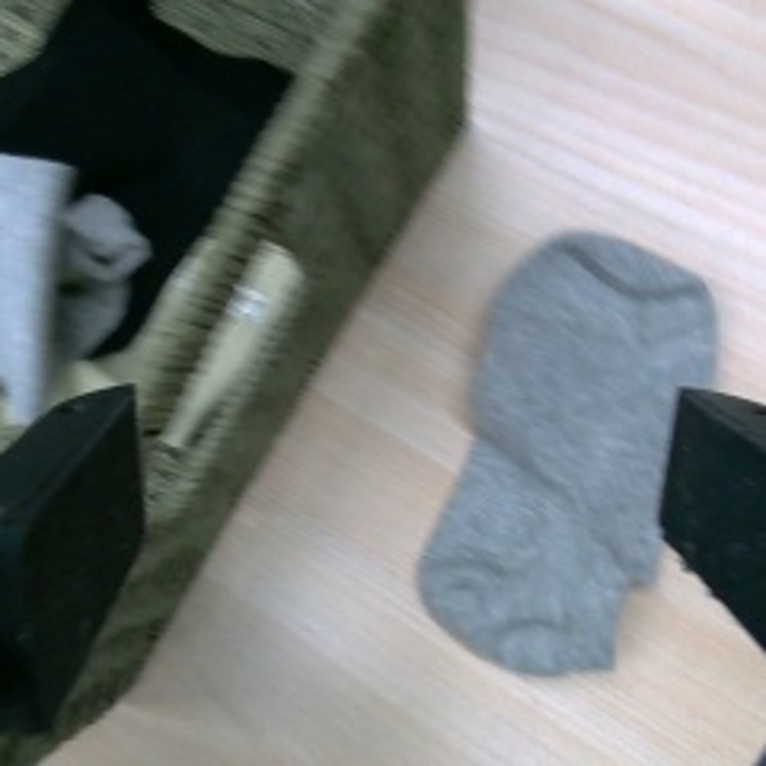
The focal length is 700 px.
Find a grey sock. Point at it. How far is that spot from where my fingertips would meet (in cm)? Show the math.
Where the fingertips would meet: at (395, 423), depth ≈ 11.2 cm
Grey sock: at (547, 540), depth ≈ 23.5 cm
Ahead = object depth - fingertip depth = 23.5 - 11.2 = 12.3 cm
Right of the fingertips ≈ 6.2 cm
Down from the fingertips ≈ 4.7 cm
Total distance = √(ahead² + right² + down²) = √(12.3² + 6.2² + 4.7²) = 14.6 cm
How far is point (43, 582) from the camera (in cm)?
6.6
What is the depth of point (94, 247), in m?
0.222
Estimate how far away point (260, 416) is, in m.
0.220
